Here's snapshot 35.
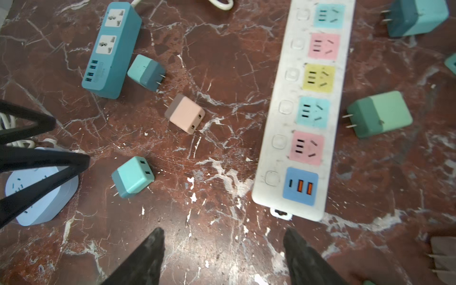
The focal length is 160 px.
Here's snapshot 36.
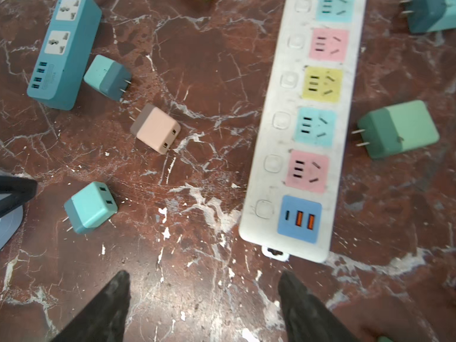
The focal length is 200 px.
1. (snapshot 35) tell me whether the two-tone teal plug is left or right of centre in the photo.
right
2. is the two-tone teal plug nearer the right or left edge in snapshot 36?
right
